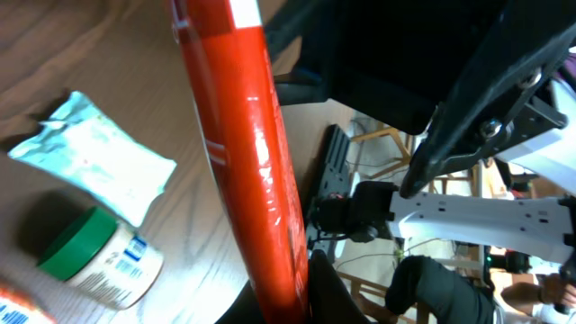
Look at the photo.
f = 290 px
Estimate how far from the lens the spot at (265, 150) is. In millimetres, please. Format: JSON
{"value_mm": 49}

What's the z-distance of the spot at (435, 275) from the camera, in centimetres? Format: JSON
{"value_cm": 114.7}

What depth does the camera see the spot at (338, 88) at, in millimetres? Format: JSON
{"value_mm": 156}

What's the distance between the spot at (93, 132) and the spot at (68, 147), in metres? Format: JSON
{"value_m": 0.025}

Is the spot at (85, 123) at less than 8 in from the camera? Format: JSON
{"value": false}

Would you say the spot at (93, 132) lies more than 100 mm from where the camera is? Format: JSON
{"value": true}

